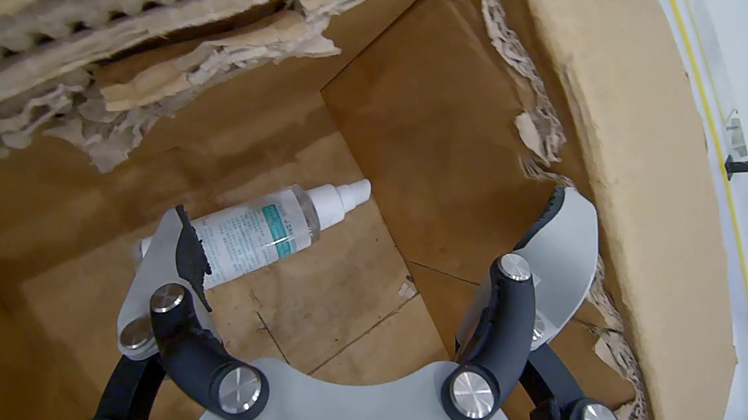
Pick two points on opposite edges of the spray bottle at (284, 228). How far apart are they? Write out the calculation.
True span: about 3.6 cm
Opposite edges: (271, 193), (294, 252)
Span in the image = sqrt((294 - 271)^2 + (252 - 193)^2) = 63 px
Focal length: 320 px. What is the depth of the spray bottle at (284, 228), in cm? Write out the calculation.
Distance = focal length * true span / span in the image = 320 * 3.6 / 63 = 18.3 cm
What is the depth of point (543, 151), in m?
0.108
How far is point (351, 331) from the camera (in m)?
0.235
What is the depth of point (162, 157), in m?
0.191
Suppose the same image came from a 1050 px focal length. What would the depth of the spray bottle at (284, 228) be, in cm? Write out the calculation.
Distance = focal length * true span / span in the image = 1050 * 3.6 / 63 = 60.0 cm
